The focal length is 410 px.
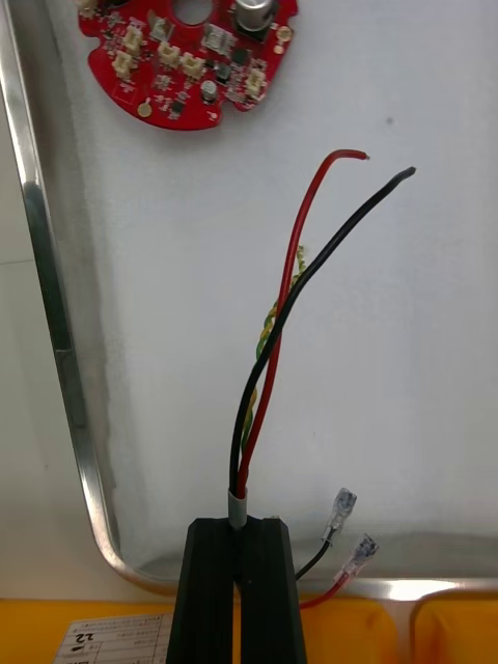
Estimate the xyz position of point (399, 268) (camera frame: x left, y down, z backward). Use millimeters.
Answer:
(-76, -30, -193)

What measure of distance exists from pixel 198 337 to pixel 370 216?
102mm

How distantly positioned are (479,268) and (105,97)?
195 millimetres

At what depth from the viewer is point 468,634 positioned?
0.738 ft

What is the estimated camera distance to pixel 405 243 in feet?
0.63

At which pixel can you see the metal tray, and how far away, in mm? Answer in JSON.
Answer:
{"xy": [49, 308], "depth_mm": 195}

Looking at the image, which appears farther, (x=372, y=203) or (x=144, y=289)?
(x=144, y=289)

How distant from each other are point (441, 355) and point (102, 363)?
172mm

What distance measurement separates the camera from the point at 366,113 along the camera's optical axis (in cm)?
18.4

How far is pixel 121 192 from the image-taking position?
203 mm

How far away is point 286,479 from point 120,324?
0.12 m

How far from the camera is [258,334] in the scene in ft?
0.68

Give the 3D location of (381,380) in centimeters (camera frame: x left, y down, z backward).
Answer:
(-7.0, 2.4, -20.4)

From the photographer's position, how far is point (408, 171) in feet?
0.61

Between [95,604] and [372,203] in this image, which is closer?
[372,203]

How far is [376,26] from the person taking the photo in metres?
0.18

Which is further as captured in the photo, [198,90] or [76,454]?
[76,454]

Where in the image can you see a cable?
(271,342)

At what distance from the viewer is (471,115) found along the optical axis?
178 mm
